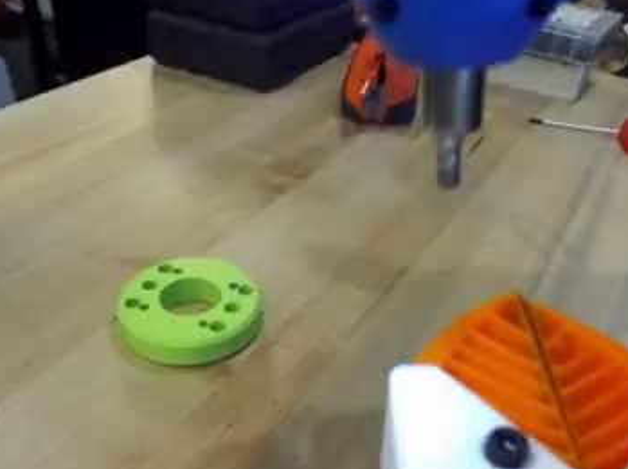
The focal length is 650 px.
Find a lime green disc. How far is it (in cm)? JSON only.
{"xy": [191, 299], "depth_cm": 43.4}
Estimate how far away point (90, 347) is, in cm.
39.8
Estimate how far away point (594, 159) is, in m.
0.683
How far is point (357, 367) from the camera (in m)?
0.405
